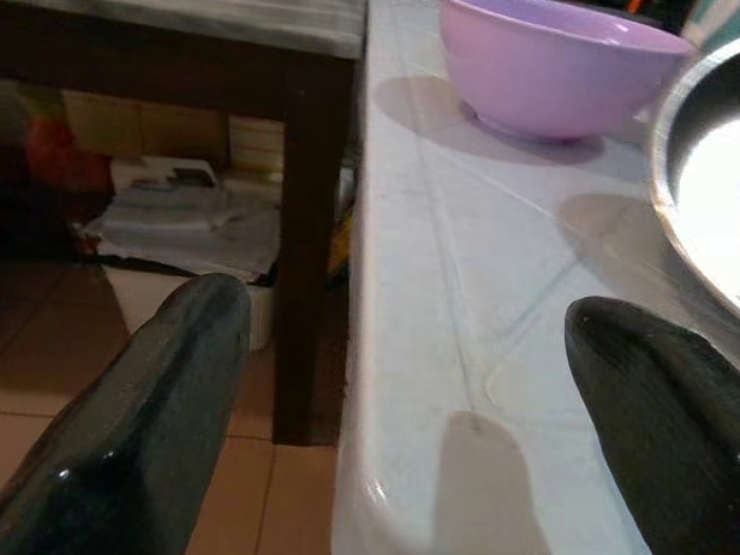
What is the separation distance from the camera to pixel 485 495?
0.354 feet

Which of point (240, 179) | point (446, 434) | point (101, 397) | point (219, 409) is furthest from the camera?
point (240, 179)

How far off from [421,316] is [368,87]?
22.1 cm

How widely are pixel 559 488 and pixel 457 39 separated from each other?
0.242 meters

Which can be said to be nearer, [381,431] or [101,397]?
[101,397]

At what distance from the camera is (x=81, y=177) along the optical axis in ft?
3.444

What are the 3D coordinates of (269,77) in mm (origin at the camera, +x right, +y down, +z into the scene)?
(-92, -184, 448)

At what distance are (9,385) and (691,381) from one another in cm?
111.2

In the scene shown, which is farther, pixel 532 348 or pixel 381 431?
pixel 532 348

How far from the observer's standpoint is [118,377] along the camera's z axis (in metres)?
0.066

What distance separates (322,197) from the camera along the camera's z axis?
55.0 centimetres

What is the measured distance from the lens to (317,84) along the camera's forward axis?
45.3 centimetres

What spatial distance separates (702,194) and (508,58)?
11.2 centimetres

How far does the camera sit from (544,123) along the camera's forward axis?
261mm

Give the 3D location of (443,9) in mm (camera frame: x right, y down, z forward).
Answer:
(43, -155, 279)

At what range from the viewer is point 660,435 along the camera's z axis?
71 millimetres

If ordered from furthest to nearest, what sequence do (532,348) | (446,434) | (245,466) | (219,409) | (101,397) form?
(245,466) > (532,348) > (446,434) > (219,409) > (101,397)

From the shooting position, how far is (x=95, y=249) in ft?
2.922

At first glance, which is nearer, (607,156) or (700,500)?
(700,500)

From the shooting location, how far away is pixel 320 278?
0.635 m

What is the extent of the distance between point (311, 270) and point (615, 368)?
55.7cm

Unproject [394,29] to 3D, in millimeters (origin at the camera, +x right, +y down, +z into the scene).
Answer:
(24, -237, 464)

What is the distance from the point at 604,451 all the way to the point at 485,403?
0.138 ft
